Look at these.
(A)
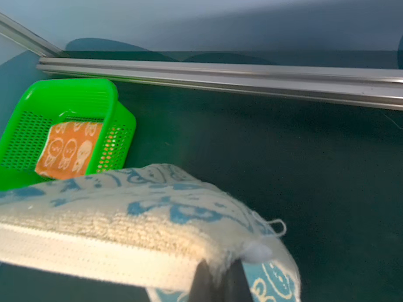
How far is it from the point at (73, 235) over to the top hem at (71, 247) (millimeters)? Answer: 5 millimeters
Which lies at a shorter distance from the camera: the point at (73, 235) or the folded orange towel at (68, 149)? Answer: the point at (73, 235)
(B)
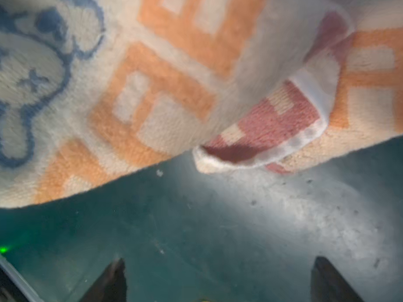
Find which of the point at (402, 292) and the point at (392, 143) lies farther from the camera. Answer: the point at (402, 292)
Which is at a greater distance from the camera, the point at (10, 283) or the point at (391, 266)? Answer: the point at (10, 283)
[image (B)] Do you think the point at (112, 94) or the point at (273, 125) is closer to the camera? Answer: the point at (112, 94)
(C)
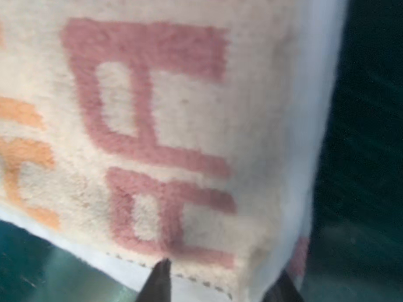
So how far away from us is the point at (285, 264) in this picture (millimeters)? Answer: 81 millimeters
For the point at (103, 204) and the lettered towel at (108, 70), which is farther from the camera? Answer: the point at (103, 204)
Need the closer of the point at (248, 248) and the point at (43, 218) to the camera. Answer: the point at (248, 248)
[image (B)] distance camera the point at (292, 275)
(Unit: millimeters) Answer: 180 millimeters
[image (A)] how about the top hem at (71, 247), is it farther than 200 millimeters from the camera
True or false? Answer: false
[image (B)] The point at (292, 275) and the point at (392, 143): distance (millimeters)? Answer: 93 millimeters
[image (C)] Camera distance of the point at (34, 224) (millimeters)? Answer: 124 millimeters
